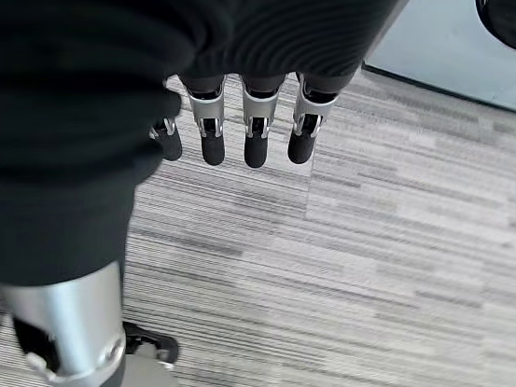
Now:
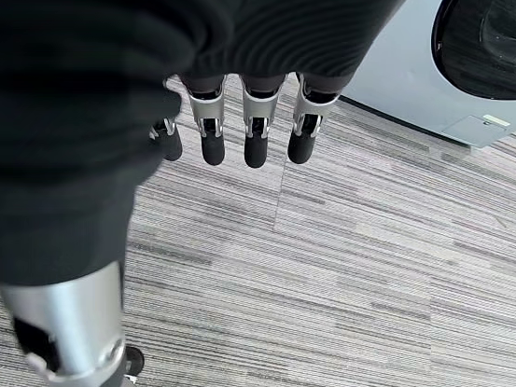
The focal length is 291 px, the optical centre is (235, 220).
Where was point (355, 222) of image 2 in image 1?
[395, 205]
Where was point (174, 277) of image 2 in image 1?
[206, 268]
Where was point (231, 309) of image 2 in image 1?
[264, 299]
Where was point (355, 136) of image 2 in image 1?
[392, 111]
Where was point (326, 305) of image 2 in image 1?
[364, 294]
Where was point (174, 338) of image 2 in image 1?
[208, 327]
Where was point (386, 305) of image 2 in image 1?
[432, 293]
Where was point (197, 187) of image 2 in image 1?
[225, 178]
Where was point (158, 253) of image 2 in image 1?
[189, 244]
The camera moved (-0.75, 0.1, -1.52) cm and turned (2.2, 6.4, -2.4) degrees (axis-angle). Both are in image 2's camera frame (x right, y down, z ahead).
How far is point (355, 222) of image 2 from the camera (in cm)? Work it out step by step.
In image 1: (395, 205)
Lens distortion: small
Corrected for the turn = (395, 205) rotated by (-2.2, -6.4, 2.4) degrees = (355, 222)
Parallax in x = 355 - 355 = 0 px, too small to triangulate
Estimated depth ~ 76.0 cm
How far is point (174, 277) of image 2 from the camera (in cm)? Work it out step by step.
In image 1: (206, 268)
Lens distortion: small
Corrected for the turn = (206, 268) rotated by (-2.2, -6.4, 2.4) degrees = (170, 279)
Parallax in x = 170 - 174 = -4 px, too small to triangulate
Estimated depth ~ 61.2 cm
